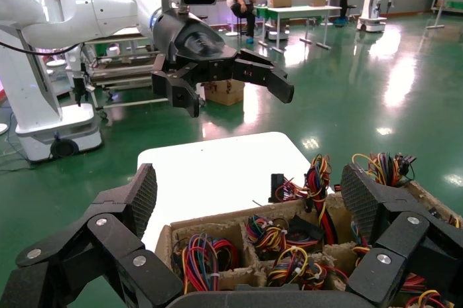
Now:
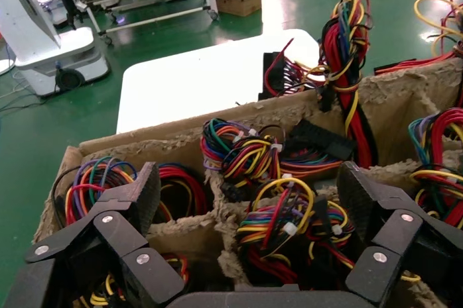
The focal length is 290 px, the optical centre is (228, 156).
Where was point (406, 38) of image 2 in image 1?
[362, 136]
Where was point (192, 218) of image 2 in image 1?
[241, 268]
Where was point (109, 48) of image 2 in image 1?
[103, 121]
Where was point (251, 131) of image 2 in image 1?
[269, 222]
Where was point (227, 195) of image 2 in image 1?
[260, 256]
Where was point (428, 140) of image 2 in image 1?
[359, 231]
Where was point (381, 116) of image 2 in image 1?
[338, 215]
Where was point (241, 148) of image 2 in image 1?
[266, 231]
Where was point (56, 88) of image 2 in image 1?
[50, 155]
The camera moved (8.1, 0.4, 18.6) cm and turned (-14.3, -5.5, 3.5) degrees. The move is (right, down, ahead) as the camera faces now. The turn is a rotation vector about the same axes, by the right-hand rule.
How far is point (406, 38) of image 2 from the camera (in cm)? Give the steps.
Same point in image 1: (362, 136)
Lens distortion: small
Without the rotation = (362, 136) rotated by (14.3, 5.5, -3.5) degrees = (402, 47)
Parallax in y = 47 - 38 = 9 px, too small to triangulate
Depth by eye ~ 209.0 cm
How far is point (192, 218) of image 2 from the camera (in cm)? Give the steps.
Same point in image 1: (241, 268)
Lens distortion: small
Without the rotation = (241, 268) rotated by (14.3, 5.5, -3.5) degrees = (272, 190)
Parallax in x = 272 - 192 = 80 px
Pixels from centre = 272 - 228 = 44 px
Depth = (focal length * move right - pixels from centre * move ahead) / parallax = (290 * 8.1 - 44 * 18.6) / 80 = (2349 - 818.4) / 80 = 1530.6 / 80 = 19.1 cm
